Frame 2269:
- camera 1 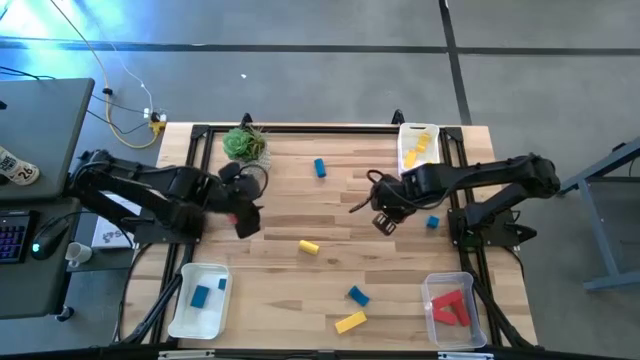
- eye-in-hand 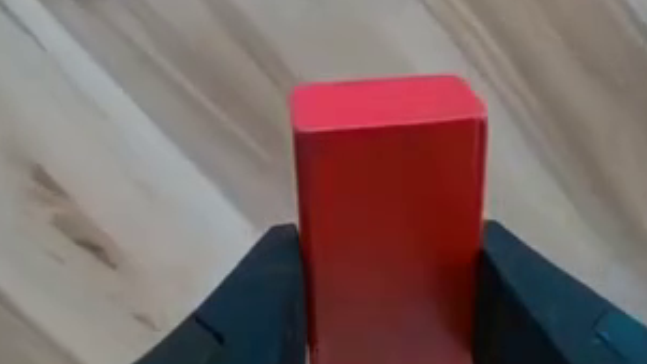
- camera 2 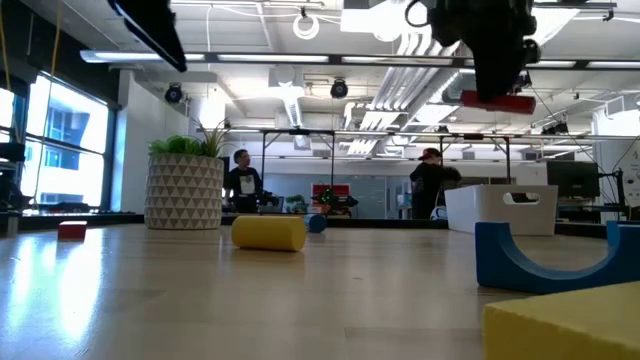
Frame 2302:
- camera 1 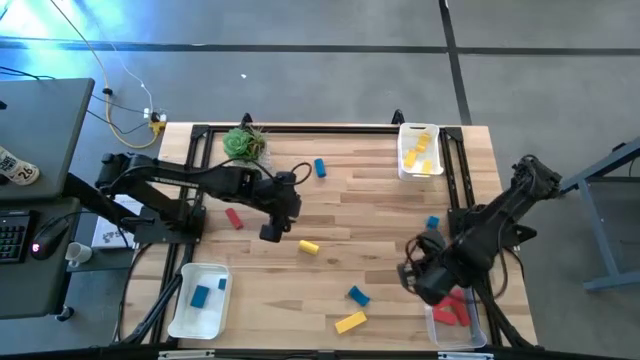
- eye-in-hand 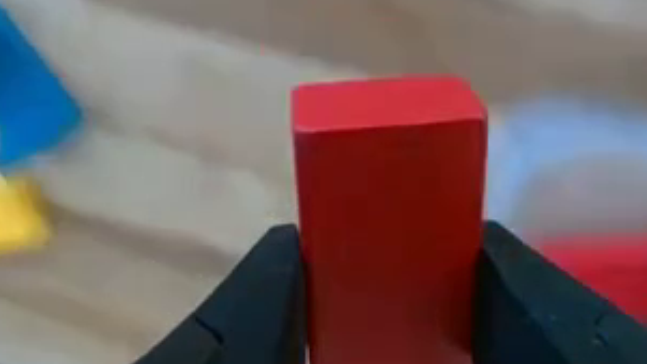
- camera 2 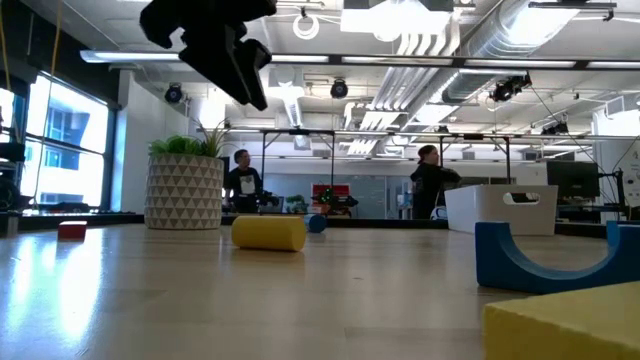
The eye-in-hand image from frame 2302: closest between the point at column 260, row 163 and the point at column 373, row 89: point at column 373, row 89
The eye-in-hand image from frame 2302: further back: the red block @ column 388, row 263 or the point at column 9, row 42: point at column 9, row 42
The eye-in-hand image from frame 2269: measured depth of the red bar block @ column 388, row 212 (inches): 3.6
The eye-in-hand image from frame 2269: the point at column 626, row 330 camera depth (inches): 2.9
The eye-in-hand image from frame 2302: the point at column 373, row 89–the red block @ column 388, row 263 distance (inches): 0.9
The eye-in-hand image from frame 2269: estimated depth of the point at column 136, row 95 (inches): 10.4
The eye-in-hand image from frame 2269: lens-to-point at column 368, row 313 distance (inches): 3.9
